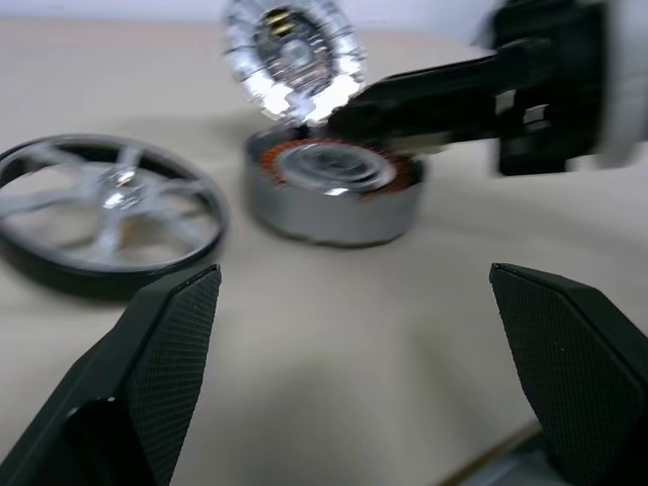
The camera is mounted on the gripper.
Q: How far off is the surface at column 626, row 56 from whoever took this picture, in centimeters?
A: It's roughly 11.7 cm from the lens.
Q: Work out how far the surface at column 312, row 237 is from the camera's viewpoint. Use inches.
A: It's about 7.1 in away.
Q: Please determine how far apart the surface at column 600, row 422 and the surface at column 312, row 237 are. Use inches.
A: That's roughly 5.2 in.
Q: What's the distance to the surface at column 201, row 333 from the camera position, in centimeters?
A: I'd estimate 8.9 cm.
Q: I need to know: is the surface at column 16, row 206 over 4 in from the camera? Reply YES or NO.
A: YES
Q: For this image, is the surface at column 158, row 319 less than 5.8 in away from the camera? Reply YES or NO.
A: YES
